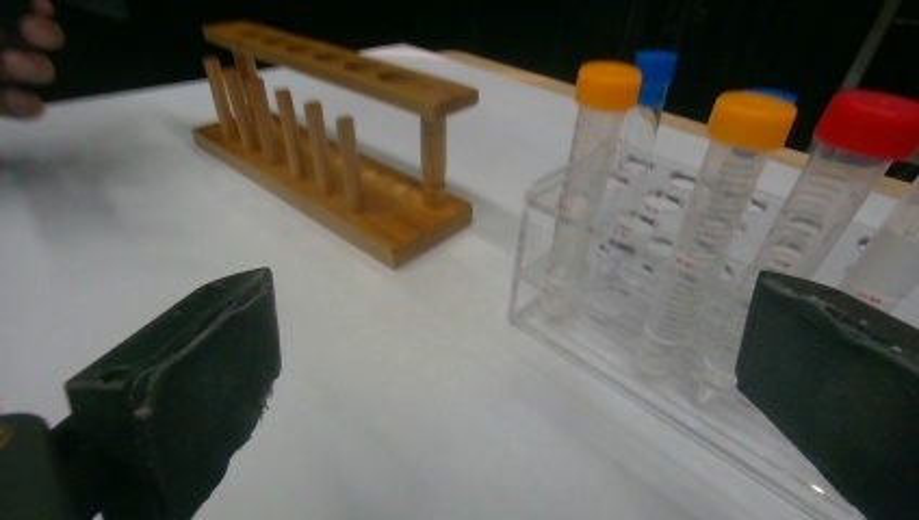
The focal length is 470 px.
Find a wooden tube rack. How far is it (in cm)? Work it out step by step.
Position in the image: (393, 211)
Endpoints: (310, 212), (358, 55)
Apparent size = sqrt((358 - 310)^2 + (212 - 55)^2) = 164 px
True size ≈ 10.1 cm
Depth = focal length * true size / apparent size = 470 * 10.1 / 164 = 28.9 cm
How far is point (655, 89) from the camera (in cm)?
19.5
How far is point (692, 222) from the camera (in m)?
0.154
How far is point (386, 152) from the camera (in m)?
0.387
